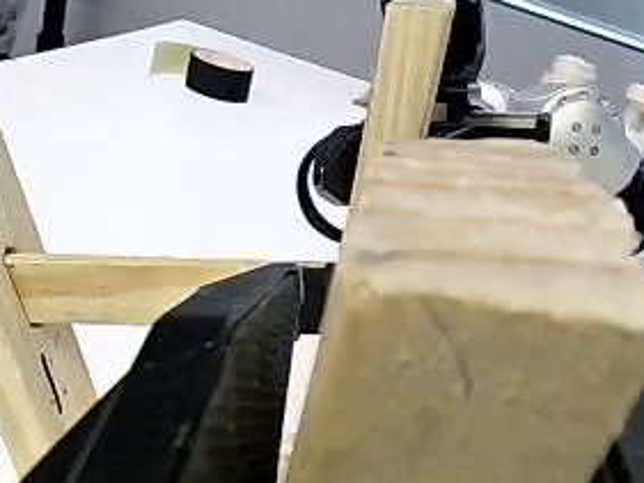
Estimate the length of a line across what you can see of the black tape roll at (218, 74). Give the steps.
True size ≈ 8.2 cm
Edges: (189, 68), (251, 83)
Apparent size = √((251 - 189)² + (83 - 68)²) = 64 px
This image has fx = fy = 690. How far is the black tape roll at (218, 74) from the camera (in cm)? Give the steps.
Depth = focal length · true size / apparent size = 690 · 8.2 / 64 = 88.4 cm
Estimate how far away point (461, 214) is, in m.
0.069
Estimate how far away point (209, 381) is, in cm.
7.1
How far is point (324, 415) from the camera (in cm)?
6.1
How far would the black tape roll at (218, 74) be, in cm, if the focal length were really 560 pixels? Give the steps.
Depth = focal length · true size / apparent size = 560 · 8.2 / 64 = 71.8 cm
